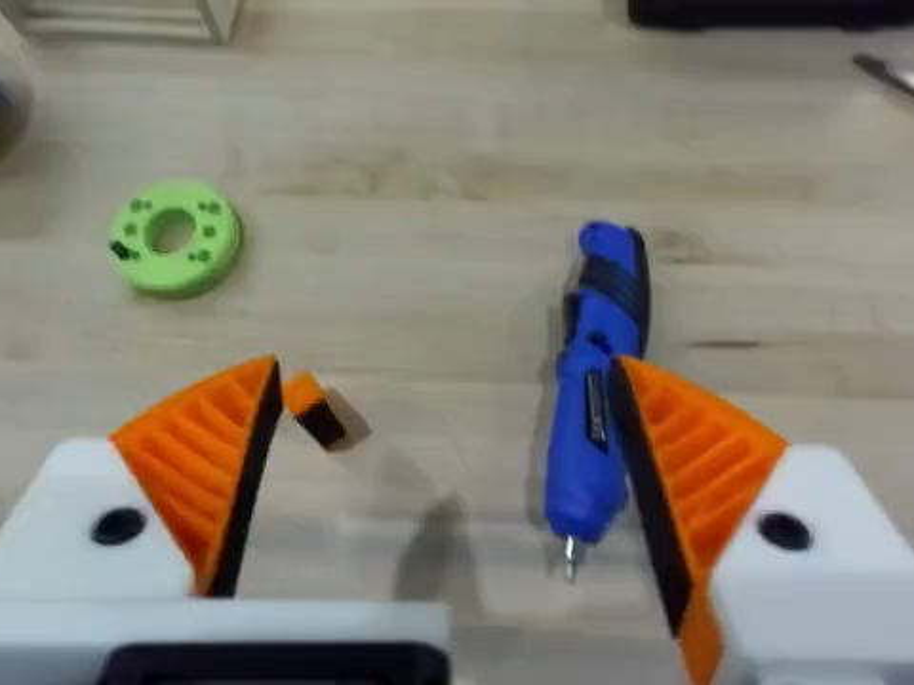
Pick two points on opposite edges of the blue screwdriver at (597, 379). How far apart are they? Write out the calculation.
Real size ≈ 22.7 cm
Opposite edges: (573, 581), (617, 225)
Size in pixels = √((617 - 573)² + (581 - 225)²) = 359 px
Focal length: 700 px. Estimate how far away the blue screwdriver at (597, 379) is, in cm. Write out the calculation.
Distance from the camera = focal length · real size / size in pixels = 700 · 22.7 / 359 = 44.3 cm
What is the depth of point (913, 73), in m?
0.530
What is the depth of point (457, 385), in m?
0.462
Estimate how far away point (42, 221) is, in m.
0.524
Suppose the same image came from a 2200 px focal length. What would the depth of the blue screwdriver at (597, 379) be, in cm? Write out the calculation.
Distance from the camera = focal length · real size / size in pixels = 2200 · 22.7 / 359 = 139.1 cm
